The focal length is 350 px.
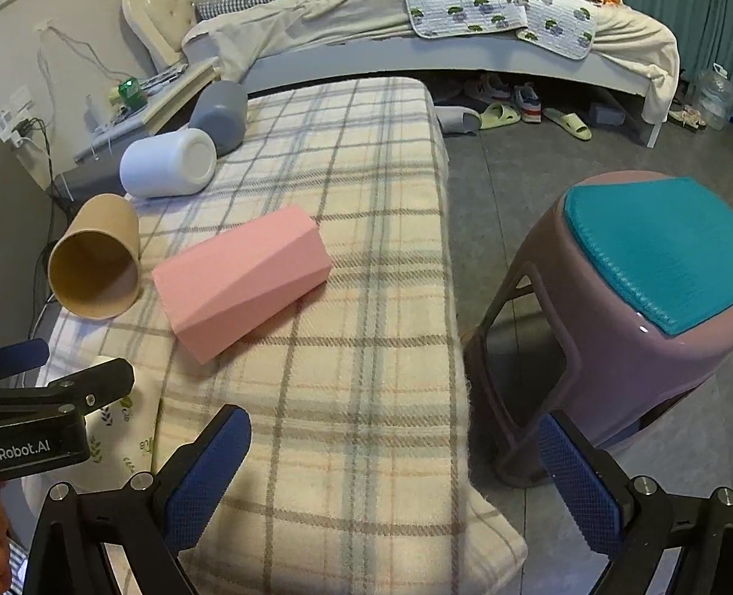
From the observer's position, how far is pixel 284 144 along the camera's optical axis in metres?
0.339

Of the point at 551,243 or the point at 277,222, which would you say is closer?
the point at 277,222

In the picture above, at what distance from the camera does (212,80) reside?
1002mm

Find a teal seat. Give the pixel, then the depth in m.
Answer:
(652, 293), 0.221 m

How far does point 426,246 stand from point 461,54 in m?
1.121

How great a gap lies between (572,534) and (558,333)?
19.51 inches

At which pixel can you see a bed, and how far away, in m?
[376, 55], 0.990 m

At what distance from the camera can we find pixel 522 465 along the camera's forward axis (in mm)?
464

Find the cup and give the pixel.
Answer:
(113,237)

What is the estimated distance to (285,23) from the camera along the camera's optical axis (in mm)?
917

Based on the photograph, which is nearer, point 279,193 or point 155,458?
point 155,458

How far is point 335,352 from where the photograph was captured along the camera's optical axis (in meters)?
0.193

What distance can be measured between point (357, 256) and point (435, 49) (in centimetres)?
111.9

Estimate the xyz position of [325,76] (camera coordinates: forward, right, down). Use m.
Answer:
(1.078, -0.167, -0.812)

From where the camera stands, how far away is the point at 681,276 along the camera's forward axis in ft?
0.732

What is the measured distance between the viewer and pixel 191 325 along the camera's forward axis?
0.161 meters

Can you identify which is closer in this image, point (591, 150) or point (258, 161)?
point (258, 161)

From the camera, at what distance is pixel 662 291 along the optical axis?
0.720 feet

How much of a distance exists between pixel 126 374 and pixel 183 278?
0.058 m

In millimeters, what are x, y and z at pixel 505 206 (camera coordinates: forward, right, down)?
(934, 404, -272)
